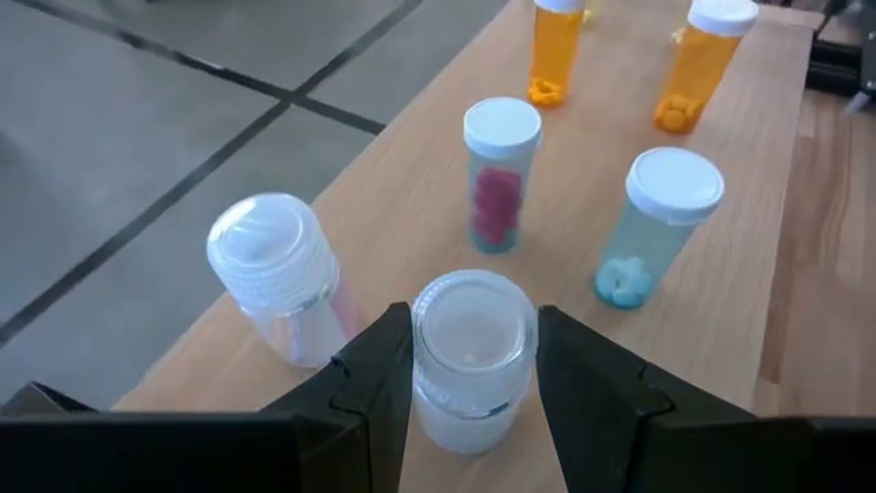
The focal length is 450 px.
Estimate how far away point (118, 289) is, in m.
1.35
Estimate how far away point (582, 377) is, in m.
0.08
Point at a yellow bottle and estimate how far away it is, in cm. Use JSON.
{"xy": [722, 19], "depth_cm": 18.3}
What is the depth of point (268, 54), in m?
2.12
